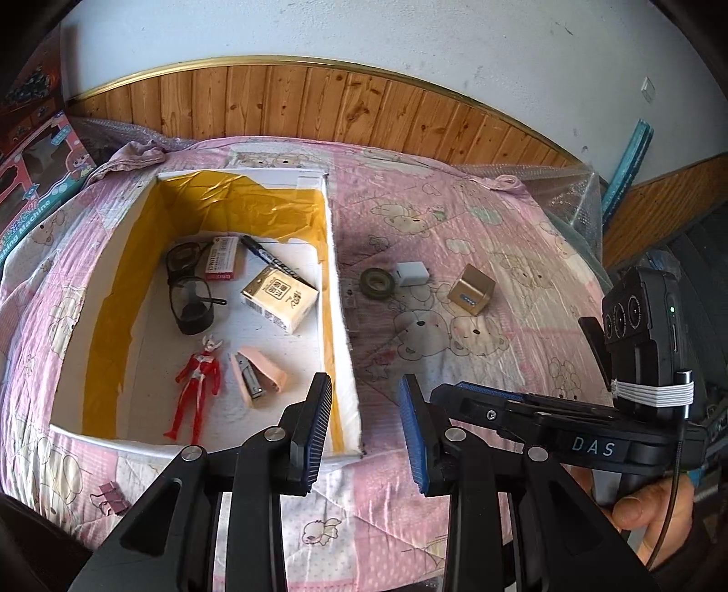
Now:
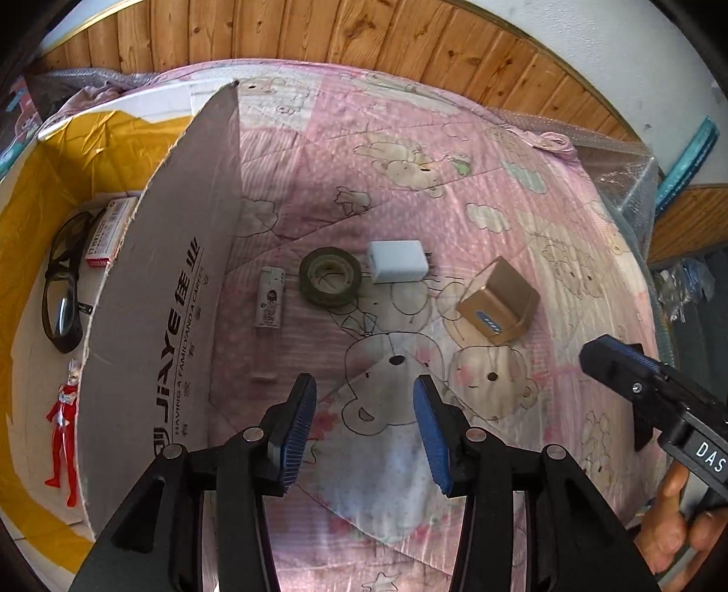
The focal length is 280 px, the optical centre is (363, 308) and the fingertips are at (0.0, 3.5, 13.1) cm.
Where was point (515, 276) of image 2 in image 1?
[480, 273]
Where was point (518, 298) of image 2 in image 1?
[482, 284]
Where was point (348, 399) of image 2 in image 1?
[399, 343]
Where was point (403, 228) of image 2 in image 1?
[410, 256]
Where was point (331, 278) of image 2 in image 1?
[377, 284]
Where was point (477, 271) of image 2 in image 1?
[456, 277]
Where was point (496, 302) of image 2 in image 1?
[469, 286]
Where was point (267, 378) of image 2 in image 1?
[355, 333]
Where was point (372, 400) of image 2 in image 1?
[412, 343]
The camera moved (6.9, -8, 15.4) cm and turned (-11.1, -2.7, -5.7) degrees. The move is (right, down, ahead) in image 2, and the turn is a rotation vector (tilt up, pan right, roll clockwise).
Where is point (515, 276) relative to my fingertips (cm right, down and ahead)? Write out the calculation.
Match in image 1: (480, 273)
Lens distortion: noticeable, but triangulation still works here
With the camera's turn undone = (480, 273) rotated by (11.1, 2.7, 5.7) degrees = (507, 228)
Parallax in y = 228 - 276 = -48 px
Pixels from centre = 228 - 308 = -80 px
Depth = (focal length × move down - pixels from centre × move ahead) / parallax = (280 × (-8) - (-80) × 15.4) / (-48) = (-2240 - (-1232)) / (-48) = -1008 / (-48) = 21.0 cm
Right of the camera ≈ 12.8 cm
Down from the camera ≈ -2.7 cm
From the fingertips = (right, down, depth) - fingertips = (12.8, -2.7, 21.0) - (0.0, 3.5, 13.1) = (12.8, -6.2, 7.9) cm
Between the fingers? no
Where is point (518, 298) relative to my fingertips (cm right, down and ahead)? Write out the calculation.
Match in image 1: (482, 284)
Lens distortion: noticeable, but triangulation still works here
With the camera's turn undone = (482, 284) rotated by (11.1, 2.7, 5.7) degrees = (507, 240)
Parallax in y = 240 - 298 = -58 px
Pixels from centre = 240 - 308 = -68 px
Depth = (focal length × move down - pixels from centre × move ahead) / parallax = (280 × (-8) - (-68) × 15.4) / (-58) = (-2240 - (-1047.2)) / (-58) = -1192.8 / (-58) = 20.6 cm
Right of the camera ≈ 12.9 cm
Down from the camera ≈ -0.8 cm
From the fingertips = (right, down, depth) - fingertips = (12.9, -0.8, 20.6) - (0.0, 3.5, 13.1) = (12.9, -4.3, 7.5) cm
Between the fingers? no
